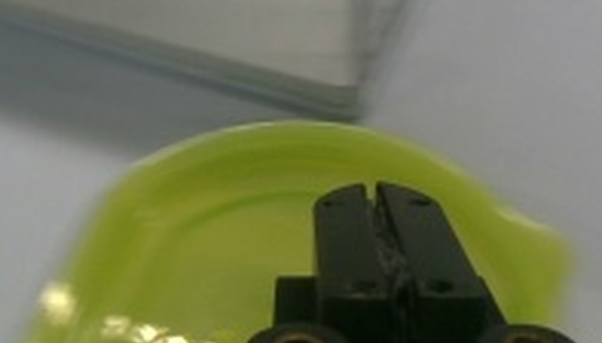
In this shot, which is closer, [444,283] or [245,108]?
[444,283]

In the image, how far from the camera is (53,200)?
0.233 m

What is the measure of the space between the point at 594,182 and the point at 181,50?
154 millimetres

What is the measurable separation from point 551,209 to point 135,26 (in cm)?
16.7

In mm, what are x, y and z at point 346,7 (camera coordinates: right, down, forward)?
(18, -62, 257)

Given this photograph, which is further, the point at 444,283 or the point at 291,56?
the point at 291,56

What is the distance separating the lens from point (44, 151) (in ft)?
0.808

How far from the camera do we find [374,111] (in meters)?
0.245

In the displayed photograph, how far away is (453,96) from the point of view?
0.247m

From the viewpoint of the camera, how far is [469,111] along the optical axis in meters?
0.242

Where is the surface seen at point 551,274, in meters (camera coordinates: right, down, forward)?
(0.078, 0.032, 0.203)

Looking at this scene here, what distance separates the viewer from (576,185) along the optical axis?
221mm

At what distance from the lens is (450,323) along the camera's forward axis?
0.251 feet

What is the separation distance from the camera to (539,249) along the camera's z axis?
20.8cm

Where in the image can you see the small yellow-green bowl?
[215, 264]

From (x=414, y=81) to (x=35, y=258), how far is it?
0.149m

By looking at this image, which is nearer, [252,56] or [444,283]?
[444,283]

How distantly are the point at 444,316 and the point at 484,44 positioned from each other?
0.204 meters
